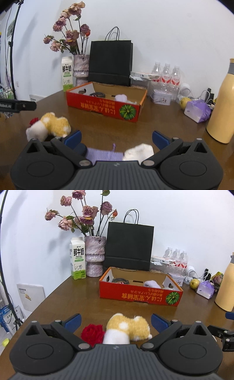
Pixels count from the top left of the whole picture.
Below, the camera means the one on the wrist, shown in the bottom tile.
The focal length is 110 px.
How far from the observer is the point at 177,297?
0.377 m

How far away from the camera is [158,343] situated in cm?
6.2

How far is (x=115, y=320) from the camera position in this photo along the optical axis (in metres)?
0.230

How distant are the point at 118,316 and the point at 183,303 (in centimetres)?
35.0

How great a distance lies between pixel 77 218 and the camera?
48.7 cm

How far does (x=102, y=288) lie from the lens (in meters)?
0.402

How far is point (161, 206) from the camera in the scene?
0.529m

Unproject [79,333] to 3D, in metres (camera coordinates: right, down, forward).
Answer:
(-0.096, 0.120, 0.251)

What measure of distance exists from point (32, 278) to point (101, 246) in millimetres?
719

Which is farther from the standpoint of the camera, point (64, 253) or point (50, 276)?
point (50, 276)

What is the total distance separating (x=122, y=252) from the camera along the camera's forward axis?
572 millimetres

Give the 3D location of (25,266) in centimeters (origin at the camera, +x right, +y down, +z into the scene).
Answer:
(-84.1, -18.6, 73.0)

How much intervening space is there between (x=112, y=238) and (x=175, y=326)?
1.823 feet

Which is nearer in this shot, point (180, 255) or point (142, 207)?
point (142, 207)

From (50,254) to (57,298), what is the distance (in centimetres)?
49.5

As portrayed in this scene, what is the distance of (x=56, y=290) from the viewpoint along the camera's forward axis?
0.445 metres

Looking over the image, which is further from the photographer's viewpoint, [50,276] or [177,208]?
[50,276]
